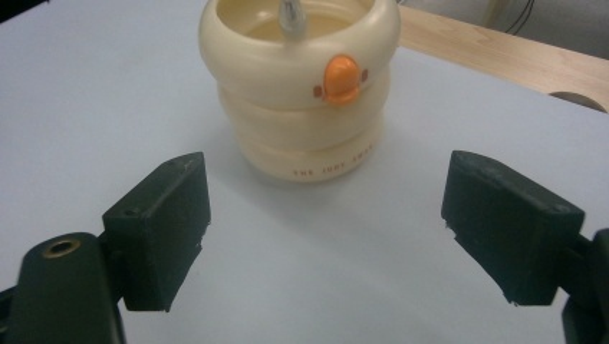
Q1. For this image, determine the depth of pixel <602, 218>. Roughly is fine. Reply in plain English.
A1. Its depth is about 181 millimetres.

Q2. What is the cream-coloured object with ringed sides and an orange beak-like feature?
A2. It is an open-topped container, resembling a cup or pot, decorated with a duck-like face.

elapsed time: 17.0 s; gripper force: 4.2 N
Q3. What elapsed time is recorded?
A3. 17.0 s

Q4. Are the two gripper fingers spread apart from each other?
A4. Yes, the two gripper fingers are spread apart.

Q5. How much further from the camera does pixel <477, 280> appear to be than pixel <494, 267>? Roughly is fine. Reply in plain English.
A5. 84 millimetres.

Q6. What's the camera depth reading for the pot seen at <300, 86>? Roughly is fine. Reply in plain English.
A6. 134 millimetres or so.

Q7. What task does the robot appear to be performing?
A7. Reaching toward a container

Q8. Work out how far pixel <125, 40> is from the camera's viewpoint. Roughly is fine. Reply in plain English.
A8. Somewhere near 314 millimetres.

